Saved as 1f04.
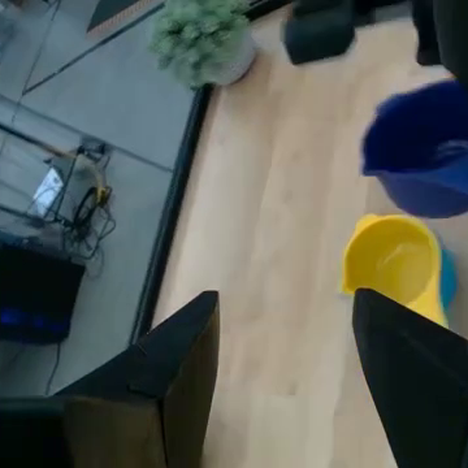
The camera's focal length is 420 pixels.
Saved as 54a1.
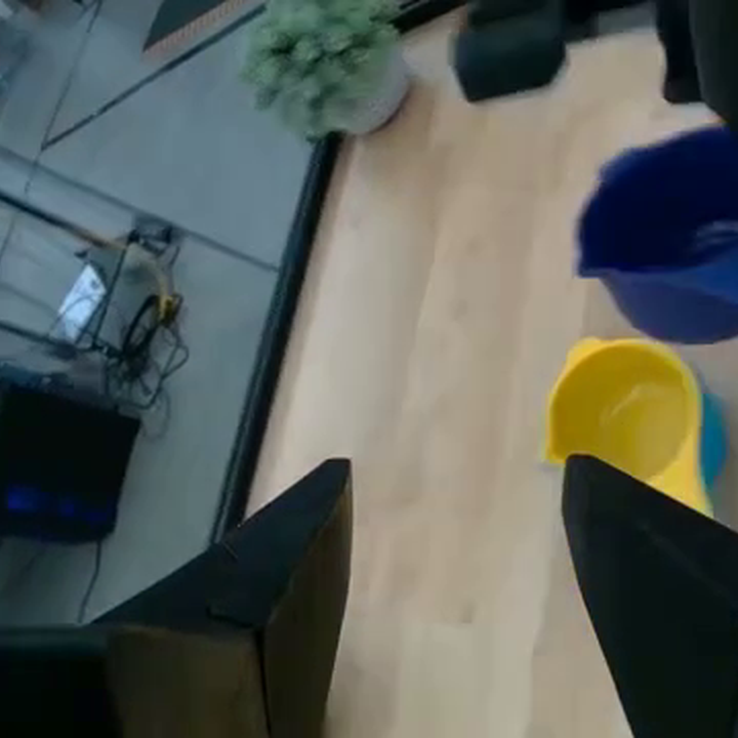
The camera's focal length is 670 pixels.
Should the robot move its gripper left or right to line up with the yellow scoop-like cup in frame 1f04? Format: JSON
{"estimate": "right"}
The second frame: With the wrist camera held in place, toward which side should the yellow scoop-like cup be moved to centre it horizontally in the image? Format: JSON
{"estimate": "left"}
